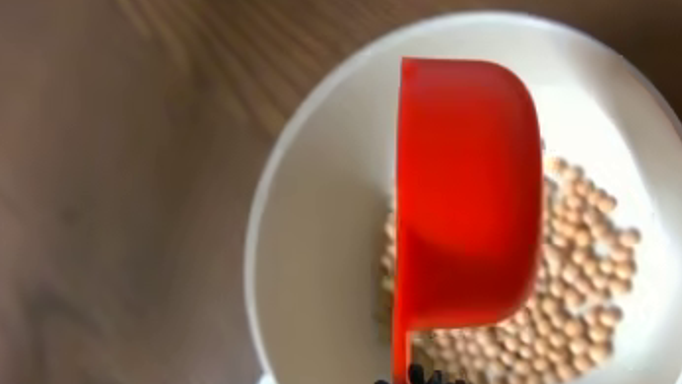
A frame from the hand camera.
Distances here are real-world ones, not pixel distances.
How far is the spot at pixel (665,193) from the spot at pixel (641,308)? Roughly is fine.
about 0.05 meters
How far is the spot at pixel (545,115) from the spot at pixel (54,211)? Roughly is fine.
about 0.40 meters
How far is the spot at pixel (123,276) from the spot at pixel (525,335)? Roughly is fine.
about 0.30 meters
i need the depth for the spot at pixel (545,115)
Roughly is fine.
about 0.25 meters
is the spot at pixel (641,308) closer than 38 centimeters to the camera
yes
